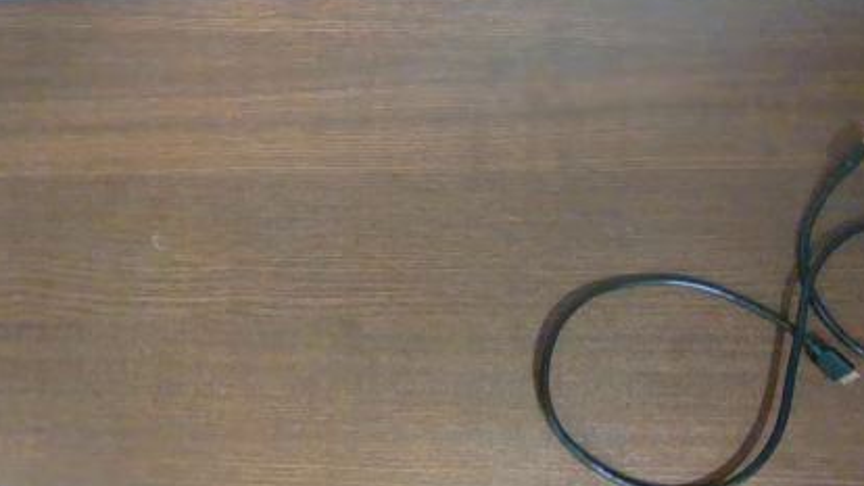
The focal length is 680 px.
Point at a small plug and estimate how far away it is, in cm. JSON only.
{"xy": [829, 359], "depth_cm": 44.2}
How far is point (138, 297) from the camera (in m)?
0.477
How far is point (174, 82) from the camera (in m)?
0.509
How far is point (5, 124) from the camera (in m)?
0.509
